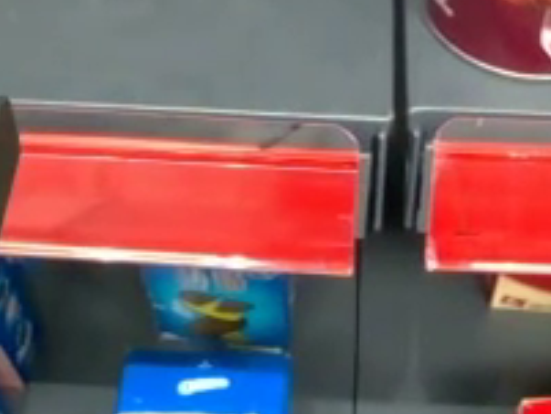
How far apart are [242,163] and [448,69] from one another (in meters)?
0.068

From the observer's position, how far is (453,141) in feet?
0.828

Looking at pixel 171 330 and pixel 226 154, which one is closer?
pixel 226 154

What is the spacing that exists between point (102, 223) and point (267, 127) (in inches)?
2.23

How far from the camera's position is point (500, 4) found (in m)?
0.242

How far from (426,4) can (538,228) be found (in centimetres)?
7.7

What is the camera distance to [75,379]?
612 millimetres

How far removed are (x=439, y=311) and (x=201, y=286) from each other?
7.13 inches

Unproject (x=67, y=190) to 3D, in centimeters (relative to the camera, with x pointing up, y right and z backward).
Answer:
(0.5, -6.1, -26.4)

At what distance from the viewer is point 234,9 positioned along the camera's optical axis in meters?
0.286

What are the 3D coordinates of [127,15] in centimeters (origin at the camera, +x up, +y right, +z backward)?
(6.2, -4.8, -28.8)

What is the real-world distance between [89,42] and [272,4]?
60 millimetres

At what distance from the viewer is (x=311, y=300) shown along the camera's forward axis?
0.655 metres

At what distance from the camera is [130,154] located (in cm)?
25.7

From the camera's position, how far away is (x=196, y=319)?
0.593 meters

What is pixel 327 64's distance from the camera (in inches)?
10.66

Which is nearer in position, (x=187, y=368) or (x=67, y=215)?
(x=67, y=215)

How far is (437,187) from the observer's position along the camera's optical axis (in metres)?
0.253

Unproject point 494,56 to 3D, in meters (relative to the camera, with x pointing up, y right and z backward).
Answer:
(0.044, 0.064, -0.257)

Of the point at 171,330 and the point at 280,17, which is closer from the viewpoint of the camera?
the point at 280,17

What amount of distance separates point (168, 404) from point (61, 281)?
0.643ft
